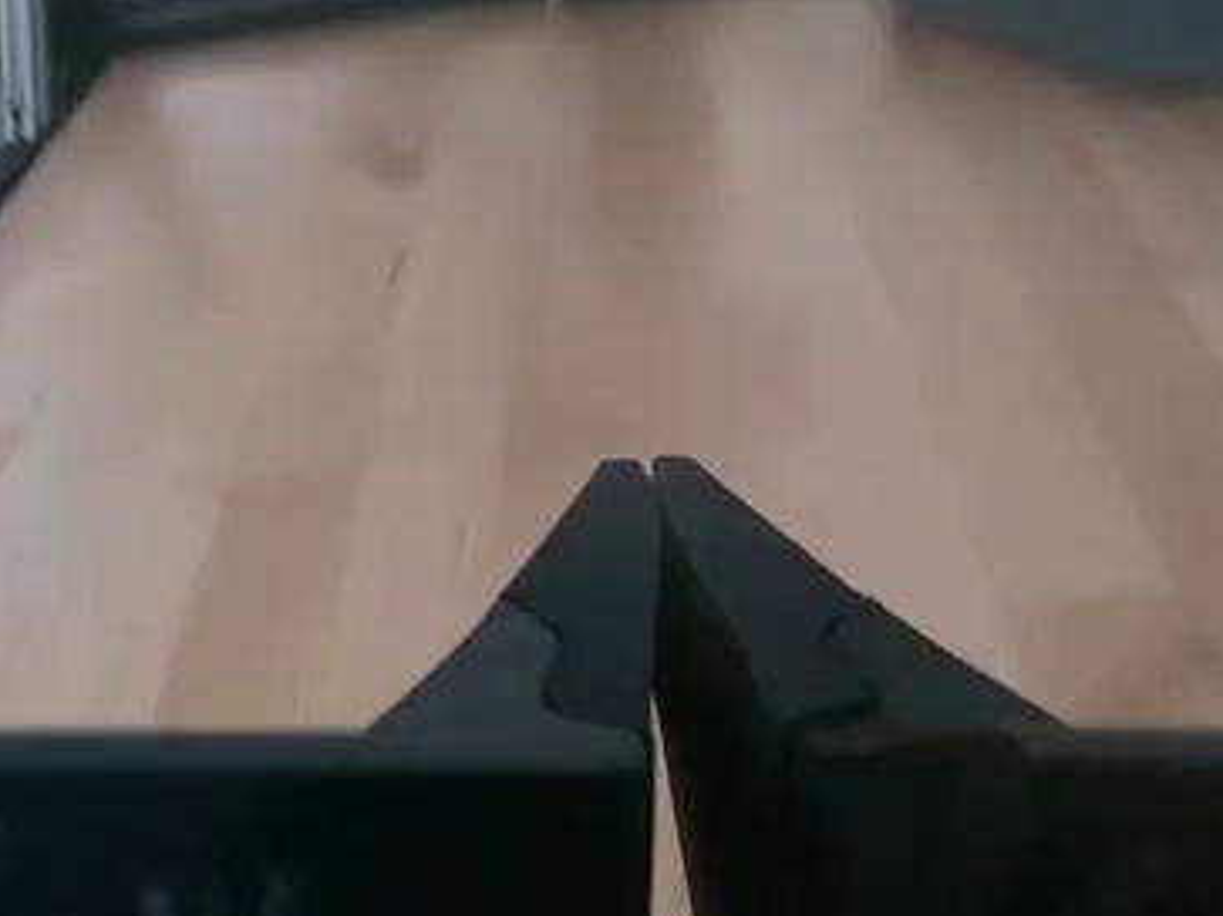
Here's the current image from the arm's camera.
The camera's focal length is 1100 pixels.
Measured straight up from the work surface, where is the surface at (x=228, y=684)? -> 0 inches
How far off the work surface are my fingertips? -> 7 inches
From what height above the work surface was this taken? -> 10 inches
